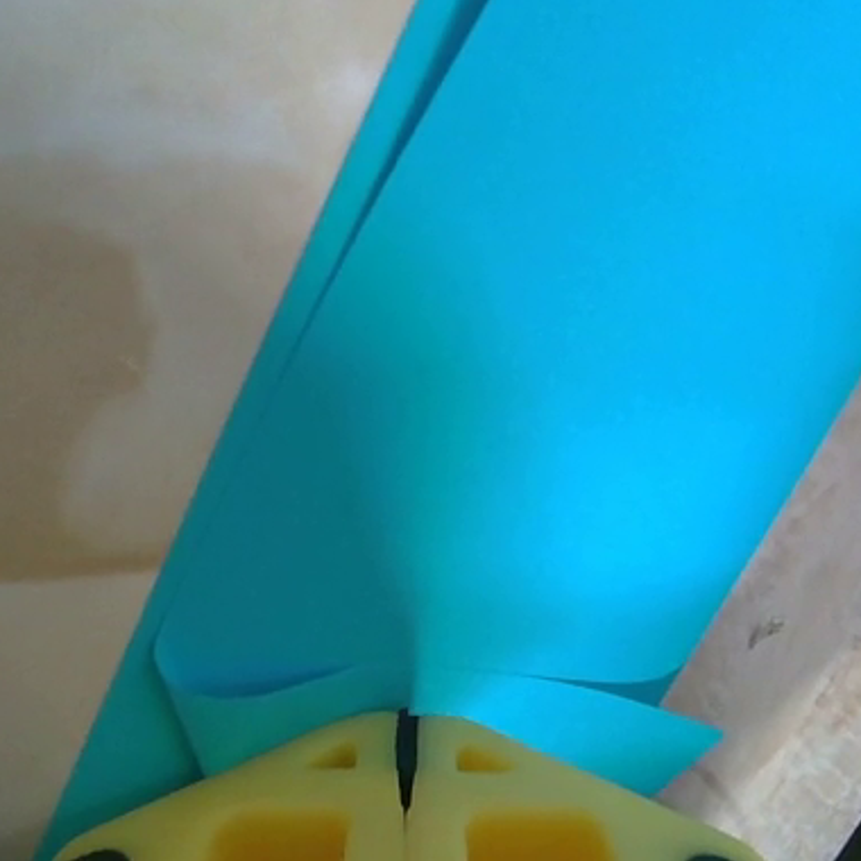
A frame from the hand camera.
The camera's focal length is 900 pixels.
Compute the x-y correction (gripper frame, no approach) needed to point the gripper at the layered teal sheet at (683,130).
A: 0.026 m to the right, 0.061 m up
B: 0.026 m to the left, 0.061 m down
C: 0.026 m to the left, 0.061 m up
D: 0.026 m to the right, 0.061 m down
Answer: A
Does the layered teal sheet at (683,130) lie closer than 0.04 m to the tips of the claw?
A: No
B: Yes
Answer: A
